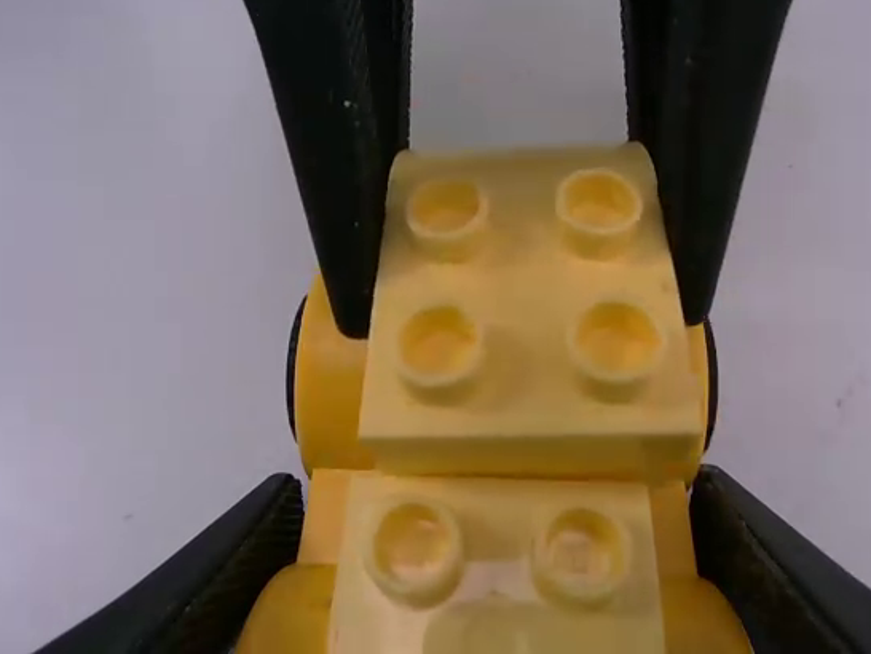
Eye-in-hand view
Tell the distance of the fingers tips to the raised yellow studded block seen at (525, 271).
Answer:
4.5 centimeters
